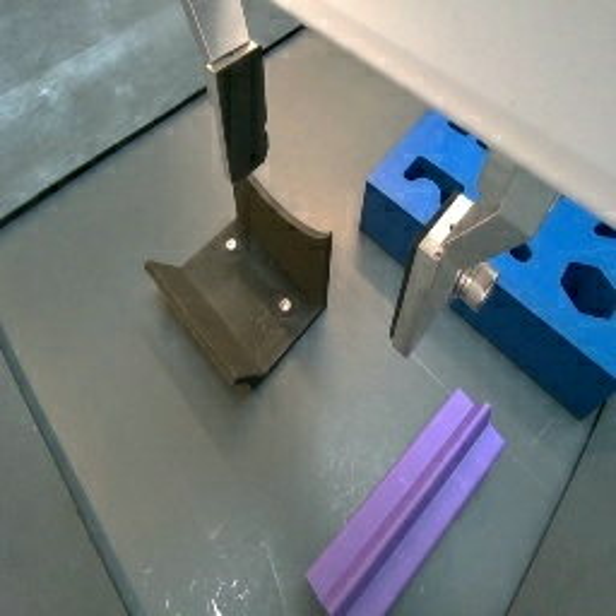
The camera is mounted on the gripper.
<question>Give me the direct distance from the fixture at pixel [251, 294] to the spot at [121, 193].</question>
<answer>18.5 centimeters.</answer>
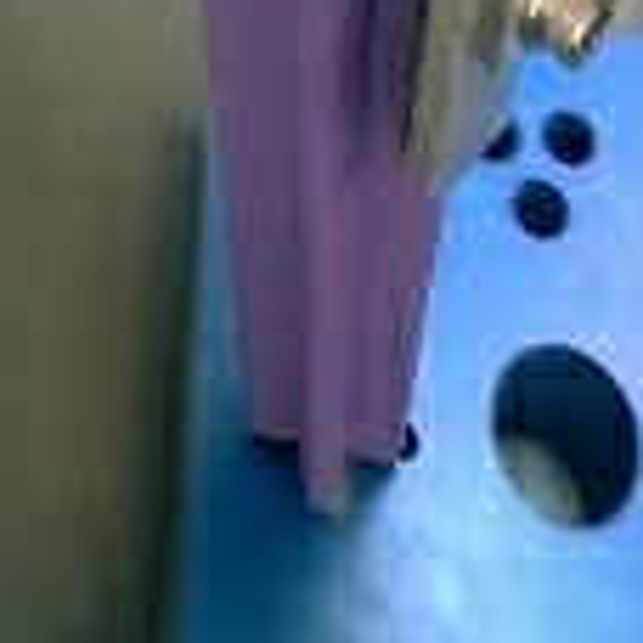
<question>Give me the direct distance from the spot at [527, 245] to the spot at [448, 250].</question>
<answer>2.6 centimeters.</answer>
